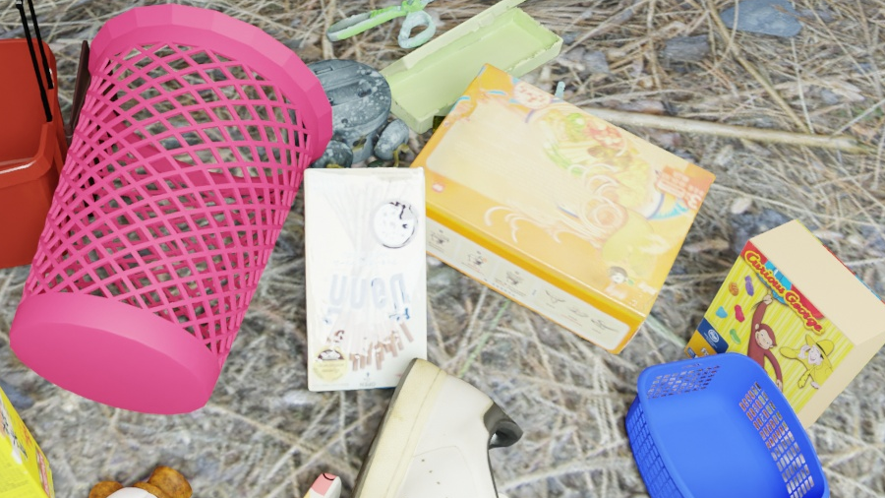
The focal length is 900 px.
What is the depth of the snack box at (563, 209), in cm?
67.9
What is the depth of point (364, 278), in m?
0.601
